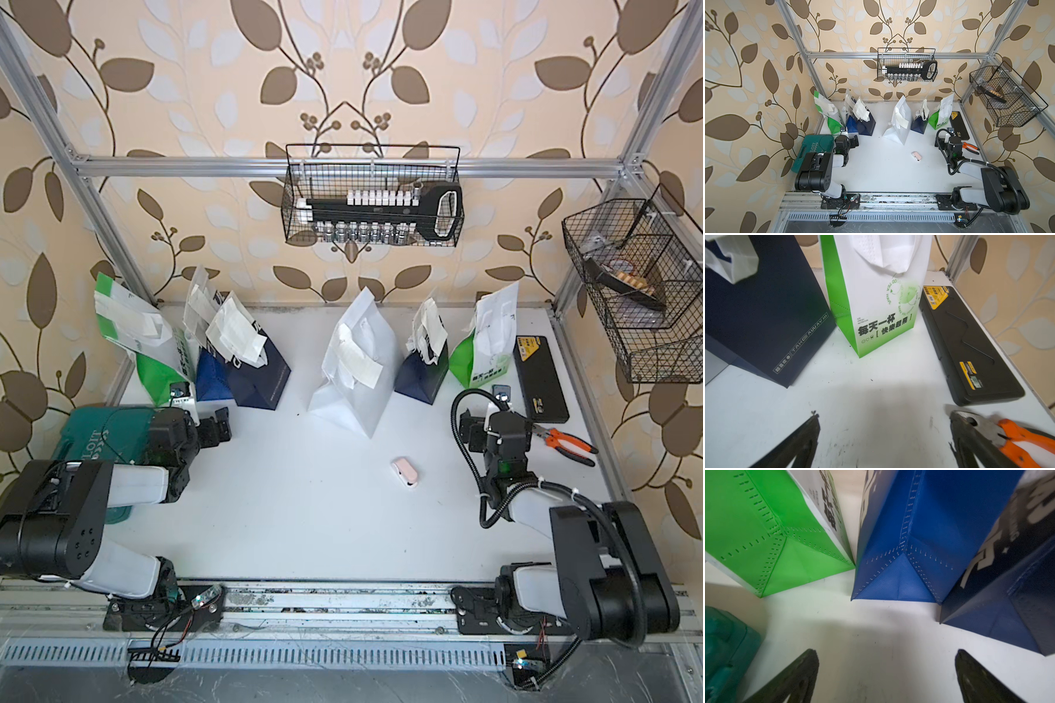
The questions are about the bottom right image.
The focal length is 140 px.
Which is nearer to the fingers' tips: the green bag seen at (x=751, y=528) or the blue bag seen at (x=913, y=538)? blue bag
